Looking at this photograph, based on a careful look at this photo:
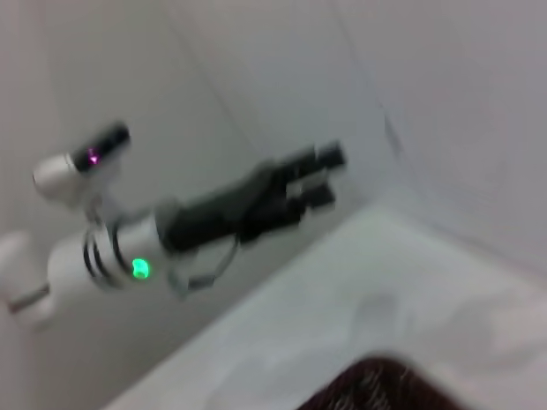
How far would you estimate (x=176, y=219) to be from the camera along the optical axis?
1.597ft

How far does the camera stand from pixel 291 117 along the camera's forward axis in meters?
0.894

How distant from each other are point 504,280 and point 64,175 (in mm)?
491

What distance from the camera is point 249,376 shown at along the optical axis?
2.346 ft

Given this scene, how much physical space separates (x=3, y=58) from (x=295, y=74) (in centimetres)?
49.9

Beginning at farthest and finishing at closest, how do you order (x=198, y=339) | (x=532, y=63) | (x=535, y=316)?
(x=198, y=339) > (x=535, y=316) > (x=532, y=63)

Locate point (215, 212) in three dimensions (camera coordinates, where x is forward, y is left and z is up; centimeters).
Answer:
(47.9, 5.2, -0.7)

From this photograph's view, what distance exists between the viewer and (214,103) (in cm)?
107.8

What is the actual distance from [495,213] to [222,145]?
2.093 feet

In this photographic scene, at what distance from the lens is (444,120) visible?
0.565 metres

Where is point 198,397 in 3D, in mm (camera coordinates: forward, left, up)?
(738, 103, -264)

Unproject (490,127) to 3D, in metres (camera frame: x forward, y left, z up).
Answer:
(0.512, -0.207, 0.074)

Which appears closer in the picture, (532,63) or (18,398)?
(532,63)

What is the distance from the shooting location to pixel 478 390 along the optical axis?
52.5 cm

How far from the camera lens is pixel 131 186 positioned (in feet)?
3.462

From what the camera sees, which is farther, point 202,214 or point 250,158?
point 250,158

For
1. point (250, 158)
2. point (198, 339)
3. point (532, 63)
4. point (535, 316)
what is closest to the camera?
point (532, 63)

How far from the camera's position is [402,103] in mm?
608

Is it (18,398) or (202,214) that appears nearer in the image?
(202,214)

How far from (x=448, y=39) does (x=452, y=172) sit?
7.02 inches

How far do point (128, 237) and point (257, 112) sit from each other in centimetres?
57.4

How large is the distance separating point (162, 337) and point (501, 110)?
0.877 metres

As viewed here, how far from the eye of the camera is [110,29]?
95.8cm
